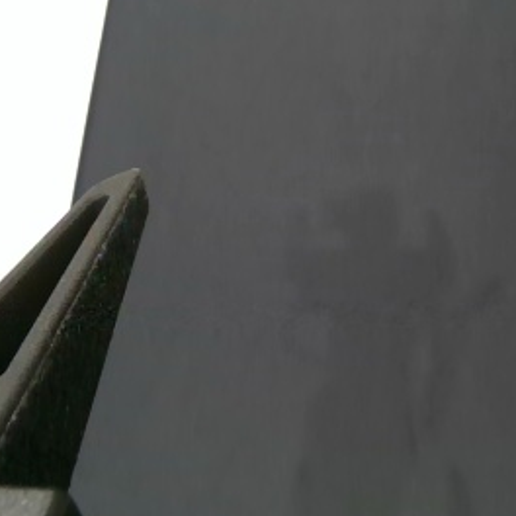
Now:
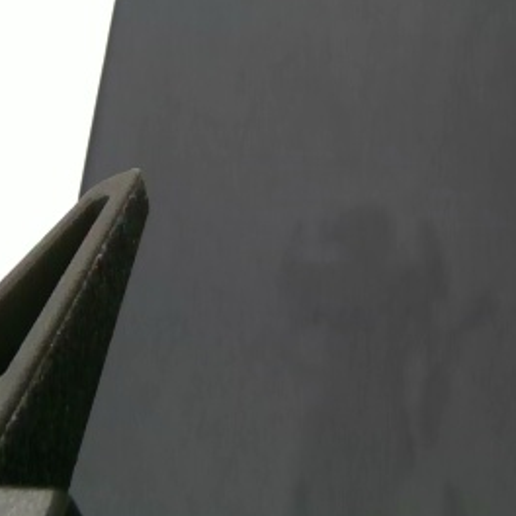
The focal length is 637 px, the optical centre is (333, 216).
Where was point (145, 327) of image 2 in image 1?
[144, 320]
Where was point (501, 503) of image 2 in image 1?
[506, 501]
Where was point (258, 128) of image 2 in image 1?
[259, 115]
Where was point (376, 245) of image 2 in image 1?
[379, 236]
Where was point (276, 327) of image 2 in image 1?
[277, 320]
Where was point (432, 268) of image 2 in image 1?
[437, 260]
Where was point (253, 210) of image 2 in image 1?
[253, 199]
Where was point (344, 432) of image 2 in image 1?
[347, 428]
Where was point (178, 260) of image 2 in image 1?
[177, 252]
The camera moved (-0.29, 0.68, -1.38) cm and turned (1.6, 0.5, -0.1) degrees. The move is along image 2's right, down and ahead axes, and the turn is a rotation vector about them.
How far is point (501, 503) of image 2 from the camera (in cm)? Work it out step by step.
In image 1: (506, 501)
Lens distortion: small
With the camera's turn undone = (506, 501) rotated by (-1.6, -0.5, 0.1) degrees = (502, 522)
Shift in y = 522 - 503 = 19 px
Pixels from centre = 522 - 216 = 306 px
Depth = (focal length × move down - pixels from centre × move ahead) / shift = (637 × 0.68 - 306 × (-1.38)) / 19 = (433.16 - (-422.28)) / 19 = 855.44 / 19 = 45.0 cm
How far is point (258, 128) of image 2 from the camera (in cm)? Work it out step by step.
In image 1: (259, 115)
Lens distortion: small
With the camera's turn undone = (259, 115) rotated by (-1.6, -0.5, 0.1) degrees = (254, 133)
Shift in y = 133 - 128 = 5 px, too small to triangulate
Estimated depth ≈ 59.9 cm
